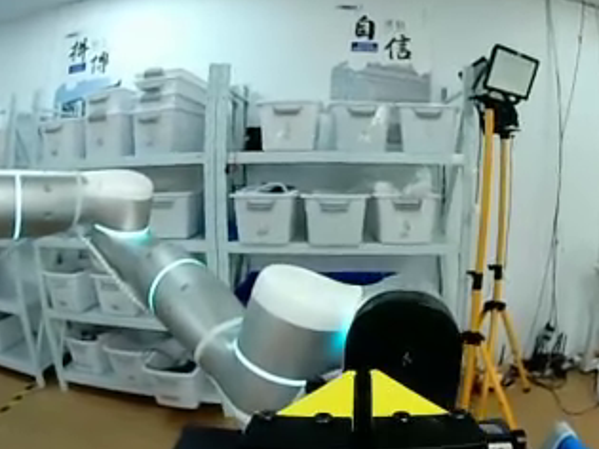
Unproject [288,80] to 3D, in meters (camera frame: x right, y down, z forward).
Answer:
(-0.086, -0.850, 2.287)

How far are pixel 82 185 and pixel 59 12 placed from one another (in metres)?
2.839

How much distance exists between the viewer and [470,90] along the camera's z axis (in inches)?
62.29

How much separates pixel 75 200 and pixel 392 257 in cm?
201.5

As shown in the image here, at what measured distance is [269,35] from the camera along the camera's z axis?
7.431 ft

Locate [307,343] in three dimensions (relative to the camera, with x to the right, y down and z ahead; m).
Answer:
(0.005, 0.108, 0.355)

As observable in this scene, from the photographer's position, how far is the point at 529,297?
231.2cm

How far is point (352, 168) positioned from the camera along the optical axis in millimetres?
2181

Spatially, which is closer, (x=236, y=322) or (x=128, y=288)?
(x=236, y=322)

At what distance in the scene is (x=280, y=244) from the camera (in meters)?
1.829

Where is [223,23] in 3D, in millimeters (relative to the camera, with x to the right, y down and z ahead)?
(-518, -1249, 2279)

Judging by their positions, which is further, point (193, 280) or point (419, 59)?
point (419, 59)

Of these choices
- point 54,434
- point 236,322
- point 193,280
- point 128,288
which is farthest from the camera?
point 54,434

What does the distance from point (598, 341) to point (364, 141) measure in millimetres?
2280

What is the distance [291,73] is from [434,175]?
40.76 inches

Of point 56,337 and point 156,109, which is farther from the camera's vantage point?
point 56,337

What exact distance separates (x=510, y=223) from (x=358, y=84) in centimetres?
128.1

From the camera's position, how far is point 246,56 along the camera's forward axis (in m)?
2.290

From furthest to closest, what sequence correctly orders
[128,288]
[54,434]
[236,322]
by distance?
[54,434] > [128,288] > [236,322]

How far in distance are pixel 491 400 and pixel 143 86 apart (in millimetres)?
2541

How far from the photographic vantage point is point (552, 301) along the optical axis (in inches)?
89.15

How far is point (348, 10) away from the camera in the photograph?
7.239ft

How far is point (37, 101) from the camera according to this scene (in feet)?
6.359
